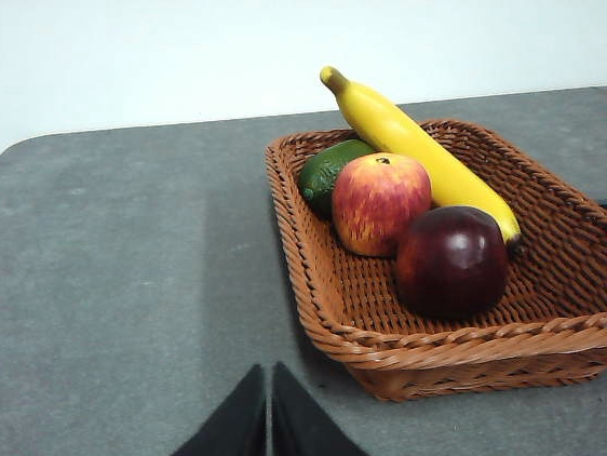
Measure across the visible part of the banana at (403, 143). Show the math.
Physical span ≈ 18.9 cm
Endpoints: (320, 71), (512, 238)
Span in pixels = √((512 − 320)² + (238 − 71)²) = 254 px
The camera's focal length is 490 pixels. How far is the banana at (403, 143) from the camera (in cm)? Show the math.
Depth = focal length × physical span / span in pixels = 490 × 18.9 / 254 = 36.5 cm
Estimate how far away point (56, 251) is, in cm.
41.5
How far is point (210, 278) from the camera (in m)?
0.37
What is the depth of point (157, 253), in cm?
40.5
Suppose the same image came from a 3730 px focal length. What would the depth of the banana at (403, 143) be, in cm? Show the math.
Depth = focal length × physical span / span in pixels = 3730 × 18.9 / 254 = 277.5 cm
